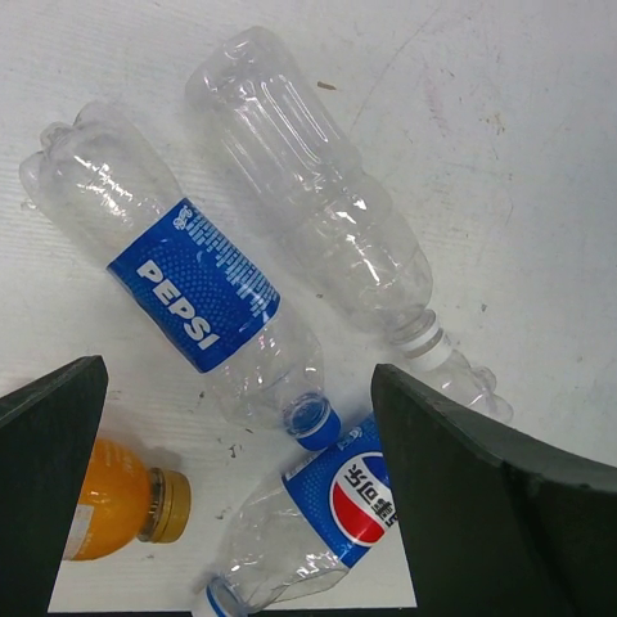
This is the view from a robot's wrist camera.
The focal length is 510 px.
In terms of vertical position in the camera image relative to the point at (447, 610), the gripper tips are further up.
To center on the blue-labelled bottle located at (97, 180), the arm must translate left.
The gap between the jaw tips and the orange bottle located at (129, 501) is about 0.15 metres.
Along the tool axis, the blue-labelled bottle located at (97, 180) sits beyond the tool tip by 0.12 metres.
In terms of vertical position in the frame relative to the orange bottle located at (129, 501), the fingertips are further up.
